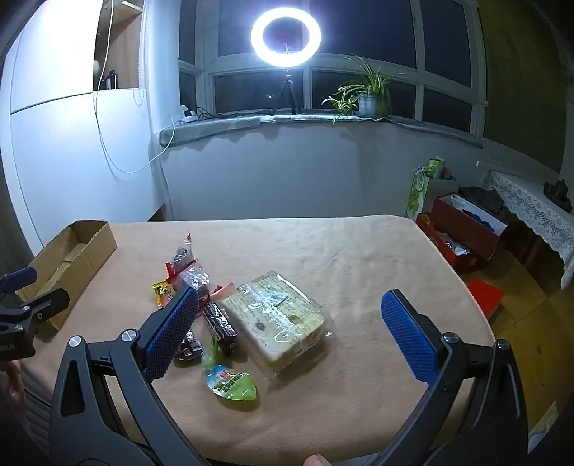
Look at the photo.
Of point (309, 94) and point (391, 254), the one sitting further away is point (309, 94).
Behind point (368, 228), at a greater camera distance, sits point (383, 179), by 19.6 in.
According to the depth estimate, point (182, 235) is 15.4 in from the camera.
